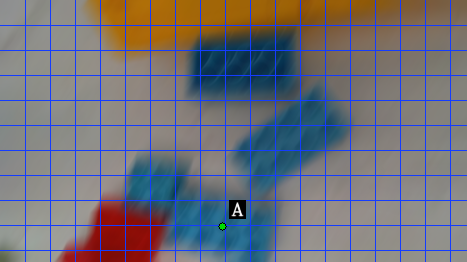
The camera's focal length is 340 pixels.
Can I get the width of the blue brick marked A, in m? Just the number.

0.032

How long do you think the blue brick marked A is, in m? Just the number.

0.065

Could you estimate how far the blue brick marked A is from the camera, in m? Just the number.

0.202

